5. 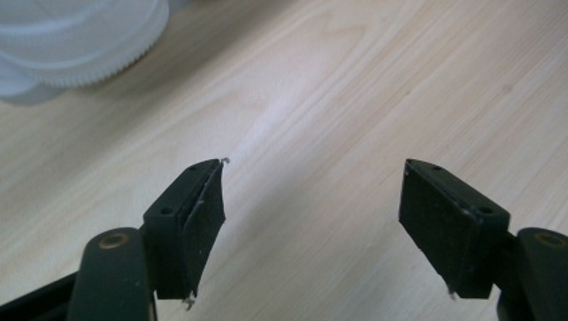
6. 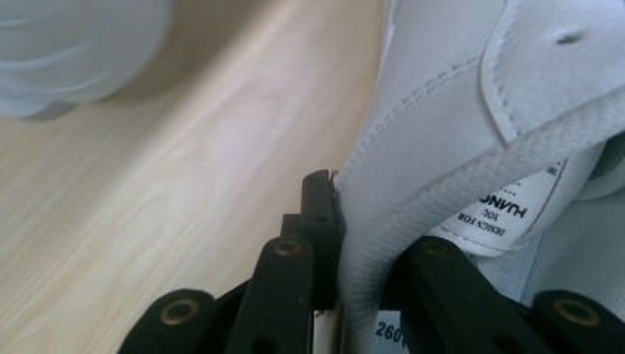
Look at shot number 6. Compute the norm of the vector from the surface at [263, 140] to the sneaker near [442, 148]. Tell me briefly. Roughly 12.1 cm in a straight line.
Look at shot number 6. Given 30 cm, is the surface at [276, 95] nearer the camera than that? yep
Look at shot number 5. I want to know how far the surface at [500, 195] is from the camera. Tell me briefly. Depth: 15.9 cm.
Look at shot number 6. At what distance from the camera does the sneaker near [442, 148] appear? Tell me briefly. 6.4 cm from the camera.
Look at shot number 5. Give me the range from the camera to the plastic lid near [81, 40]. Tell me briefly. It's about 11.8 cm away.
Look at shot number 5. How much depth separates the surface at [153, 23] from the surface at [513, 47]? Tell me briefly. 4.3 cm, approximately.
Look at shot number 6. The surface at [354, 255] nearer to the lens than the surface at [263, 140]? yep
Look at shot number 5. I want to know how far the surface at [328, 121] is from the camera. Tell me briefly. 16.3 cm from the camera.
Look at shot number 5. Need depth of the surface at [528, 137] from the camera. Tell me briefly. It's 16.7 cm away.
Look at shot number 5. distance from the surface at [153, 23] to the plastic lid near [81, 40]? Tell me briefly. 3.3 cm
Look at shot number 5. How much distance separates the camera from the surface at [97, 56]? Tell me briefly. About 12.6 cm.
